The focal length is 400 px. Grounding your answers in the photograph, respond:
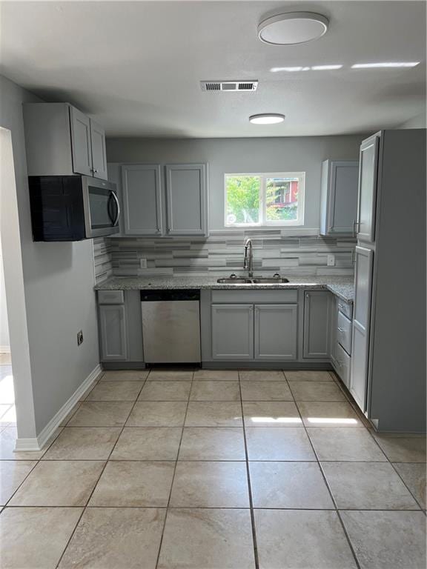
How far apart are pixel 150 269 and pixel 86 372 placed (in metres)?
1.37

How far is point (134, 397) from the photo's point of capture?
3.46 m

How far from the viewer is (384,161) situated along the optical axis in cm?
251

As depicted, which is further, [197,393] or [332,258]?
[332,258]

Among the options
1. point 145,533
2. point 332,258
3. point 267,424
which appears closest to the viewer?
point 145,533

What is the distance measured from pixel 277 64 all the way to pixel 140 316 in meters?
2.57

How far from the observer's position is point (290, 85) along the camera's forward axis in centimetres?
257

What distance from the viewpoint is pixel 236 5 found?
158cm

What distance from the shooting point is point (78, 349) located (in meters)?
3.46

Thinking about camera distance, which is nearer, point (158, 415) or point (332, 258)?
point (158, 415)

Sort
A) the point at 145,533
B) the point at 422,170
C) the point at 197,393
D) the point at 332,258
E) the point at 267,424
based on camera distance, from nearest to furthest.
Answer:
the point at 145,533 → the point at 422,170 → the point at 267,424 → the point at 197,393 → the point at 332,258

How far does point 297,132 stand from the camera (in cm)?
403

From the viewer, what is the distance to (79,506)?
2.15 m

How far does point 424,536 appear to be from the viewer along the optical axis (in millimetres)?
1900

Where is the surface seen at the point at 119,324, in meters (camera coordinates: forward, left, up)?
(3.96, 0.92, -0.39)

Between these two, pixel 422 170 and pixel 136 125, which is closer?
pixel 422 170

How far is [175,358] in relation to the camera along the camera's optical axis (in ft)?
13.2

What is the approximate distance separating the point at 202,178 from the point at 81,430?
255cm

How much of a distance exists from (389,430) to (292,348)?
129cm

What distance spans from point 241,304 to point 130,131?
197cm

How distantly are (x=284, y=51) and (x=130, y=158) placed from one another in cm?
256

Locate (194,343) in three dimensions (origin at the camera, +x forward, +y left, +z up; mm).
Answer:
(3992, 188, -585)

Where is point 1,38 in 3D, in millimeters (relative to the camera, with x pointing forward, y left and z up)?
(1848, 975, 1129)
